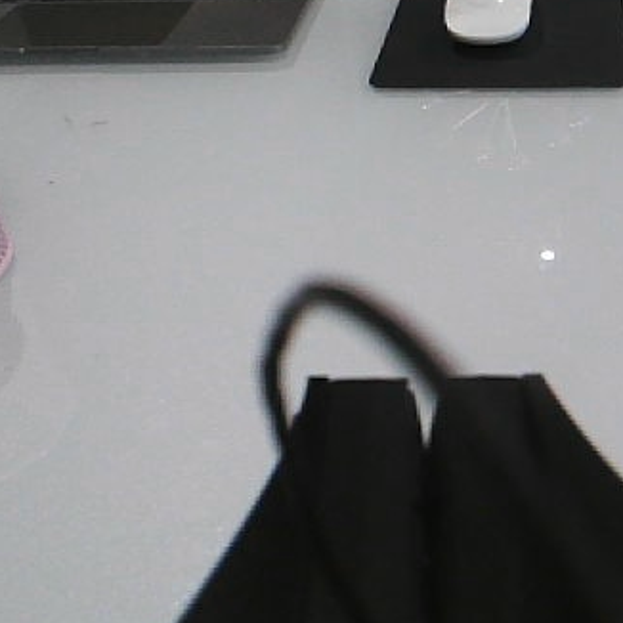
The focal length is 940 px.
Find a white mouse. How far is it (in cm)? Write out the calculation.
Pixel: (486, 6)
Edges: (445, 3), (528, 14)
Apparent size = √((528 − 445)² + (14 − 3)²) = 84 px
Physical size ≈ 5.8 cm
Distance from the camera = focal length × physical size ÷ apparent size = 940 × 5.8 ÷ 84 = 64.9 cm
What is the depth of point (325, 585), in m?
0.07
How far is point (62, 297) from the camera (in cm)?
41.6
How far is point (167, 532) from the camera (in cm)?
30.5
